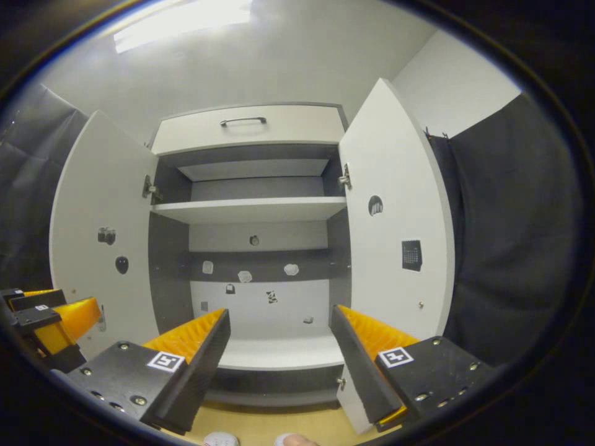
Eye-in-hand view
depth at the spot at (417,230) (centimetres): 21.4
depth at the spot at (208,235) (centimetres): 67.2
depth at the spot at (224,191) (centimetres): 71.2
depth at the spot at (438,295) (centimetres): 16.3
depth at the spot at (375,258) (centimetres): 32.6
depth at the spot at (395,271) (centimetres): 26.0
